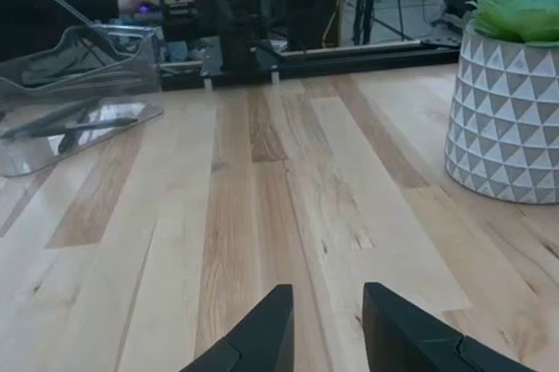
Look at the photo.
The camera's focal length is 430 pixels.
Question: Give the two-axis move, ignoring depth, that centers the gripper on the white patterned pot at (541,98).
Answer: About 173mm right and 33mm up.

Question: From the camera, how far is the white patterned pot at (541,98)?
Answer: Approximately 307mm.

